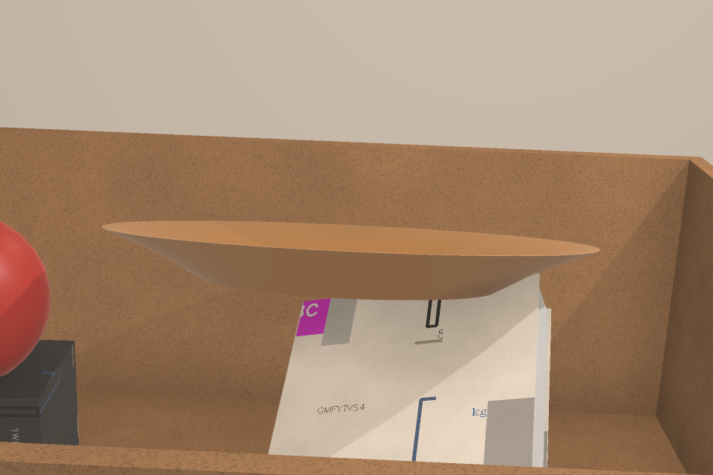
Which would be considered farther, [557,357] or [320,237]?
[557,357]

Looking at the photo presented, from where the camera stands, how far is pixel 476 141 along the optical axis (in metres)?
4.040

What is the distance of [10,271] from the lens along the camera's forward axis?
0.478 meters

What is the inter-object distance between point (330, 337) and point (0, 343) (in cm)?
15.0

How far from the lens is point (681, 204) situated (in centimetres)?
63.5

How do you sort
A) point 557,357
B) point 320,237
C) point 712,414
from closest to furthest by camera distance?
1. point 712,414
2. point 320,237
3. point 557,357

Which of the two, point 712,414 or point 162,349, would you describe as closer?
point 712,414

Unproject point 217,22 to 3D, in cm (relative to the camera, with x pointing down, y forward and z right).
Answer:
(-80.7, 398.9, -52.3)

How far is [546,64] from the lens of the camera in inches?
155.02

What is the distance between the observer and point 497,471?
0.860ft

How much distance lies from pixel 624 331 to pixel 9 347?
369 mm

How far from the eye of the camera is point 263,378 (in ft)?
2.216

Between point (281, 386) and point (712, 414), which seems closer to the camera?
point (712, 414)

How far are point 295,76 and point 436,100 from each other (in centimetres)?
53.9

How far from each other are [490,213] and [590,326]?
97 mm

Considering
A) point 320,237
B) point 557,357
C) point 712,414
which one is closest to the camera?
point 712,414

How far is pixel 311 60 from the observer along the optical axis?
4002 millimetres

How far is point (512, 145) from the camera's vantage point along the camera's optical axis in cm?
403.4

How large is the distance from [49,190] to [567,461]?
34.8 centimetres

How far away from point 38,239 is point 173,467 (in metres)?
0.426

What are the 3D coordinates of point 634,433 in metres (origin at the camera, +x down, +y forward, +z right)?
(0.120, 0.651, 0.170)

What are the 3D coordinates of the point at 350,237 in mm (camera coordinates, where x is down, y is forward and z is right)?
(0, 609, -4)

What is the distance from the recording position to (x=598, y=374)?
0.668 meters
